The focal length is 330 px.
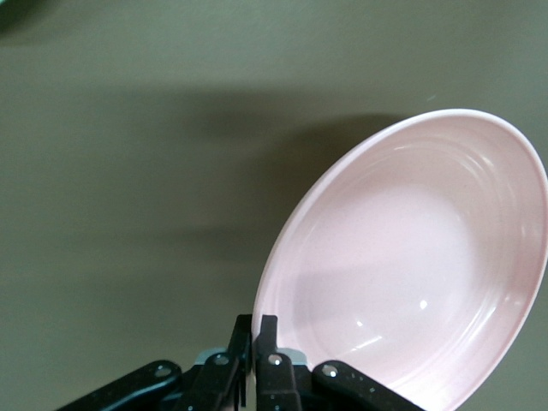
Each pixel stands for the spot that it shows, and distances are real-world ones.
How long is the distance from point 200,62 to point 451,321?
21.4cm

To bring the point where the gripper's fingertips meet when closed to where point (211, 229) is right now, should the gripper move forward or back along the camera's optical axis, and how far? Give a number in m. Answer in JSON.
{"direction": "forward", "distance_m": 0.086}

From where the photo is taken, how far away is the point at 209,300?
0.278 metres

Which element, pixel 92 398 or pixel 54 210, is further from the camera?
pixel 54 210

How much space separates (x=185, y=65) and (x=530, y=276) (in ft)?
0.775

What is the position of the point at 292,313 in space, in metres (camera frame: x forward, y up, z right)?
(0.158, -0.050, 0.007)

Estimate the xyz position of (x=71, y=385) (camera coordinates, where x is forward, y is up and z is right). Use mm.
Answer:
(307, -165, -191)

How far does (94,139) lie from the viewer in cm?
21.7

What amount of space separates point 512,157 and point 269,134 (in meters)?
0.138

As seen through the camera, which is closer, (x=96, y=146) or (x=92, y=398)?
(x=92, y=398)

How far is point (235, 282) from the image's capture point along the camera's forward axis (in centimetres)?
27.2

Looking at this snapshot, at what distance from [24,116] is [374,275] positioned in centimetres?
23.2

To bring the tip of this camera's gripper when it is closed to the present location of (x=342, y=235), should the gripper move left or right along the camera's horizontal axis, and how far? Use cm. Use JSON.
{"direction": "right", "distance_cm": 4.1}

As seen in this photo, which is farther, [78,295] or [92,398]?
[78,295]

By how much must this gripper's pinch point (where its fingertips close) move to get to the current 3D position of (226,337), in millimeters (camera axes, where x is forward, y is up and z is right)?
(133, -53, -35)

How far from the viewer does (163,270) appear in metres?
0.262

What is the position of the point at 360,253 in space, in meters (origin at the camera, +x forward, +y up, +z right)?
(0.163, -0.022, 0.041)

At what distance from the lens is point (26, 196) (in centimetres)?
22.9

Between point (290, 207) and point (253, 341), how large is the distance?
12.3cm

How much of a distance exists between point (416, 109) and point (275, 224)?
0.423 ft

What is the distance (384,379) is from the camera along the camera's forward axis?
0.190m

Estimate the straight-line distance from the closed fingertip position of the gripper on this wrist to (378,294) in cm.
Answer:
6.7

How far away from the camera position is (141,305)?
0.274 meters

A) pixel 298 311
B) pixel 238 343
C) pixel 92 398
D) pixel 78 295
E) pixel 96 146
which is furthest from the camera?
pixel 78 295

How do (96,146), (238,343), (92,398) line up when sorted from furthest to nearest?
1. (96,146)
2. (238,343)
3. (92,398)

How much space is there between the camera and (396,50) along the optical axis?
210mm

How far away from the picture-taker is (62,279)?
0.849ft
